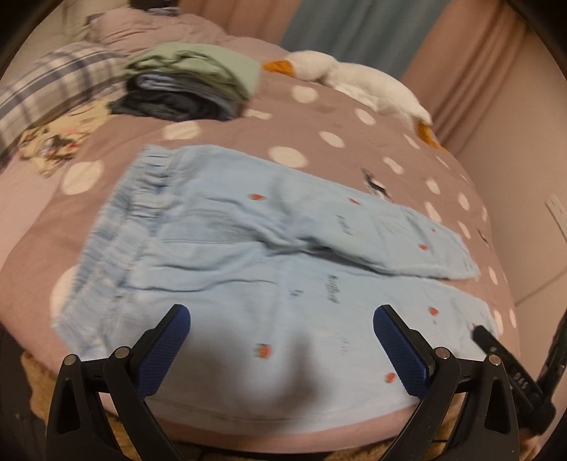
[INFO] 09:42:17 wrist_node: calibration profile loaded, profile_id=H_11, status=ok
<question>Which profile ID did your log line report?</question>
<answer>It reported H_11.</answer>
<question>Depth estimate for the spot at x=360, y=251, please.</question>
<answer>about 9.7 inches</answer>
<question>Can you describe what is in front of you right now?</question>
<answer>I see a bed with a brown, white-dotted cover, a partly folded light blue cloth spread over it, a stack of folded fabric, a plaid pillow and a white plush toy, with my gripper fingers in the foreground.</answer>
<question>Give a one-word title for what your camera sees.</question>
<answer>Bedroom</answer>
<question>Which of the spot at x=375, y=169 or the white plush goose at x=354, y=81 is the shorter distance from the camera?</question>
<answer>the spot at x=375, y=169</answer>
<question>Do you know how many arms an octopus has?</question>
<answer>An octopus has eight arms.</answer>
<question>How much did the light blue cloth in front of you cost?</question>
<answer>I can't tell its price from the picture.</answer>
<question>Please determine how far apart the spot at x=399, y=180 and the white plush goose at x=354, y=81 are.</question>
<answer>about 19.7 inches</answer>
